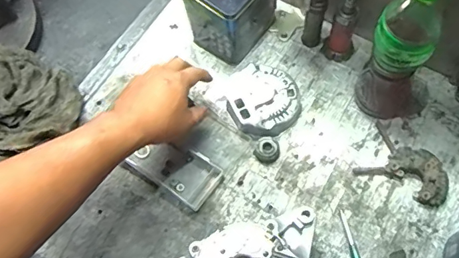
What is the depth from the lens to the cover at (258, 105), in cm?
73.0
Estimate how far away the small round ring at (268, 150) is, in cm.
70.7
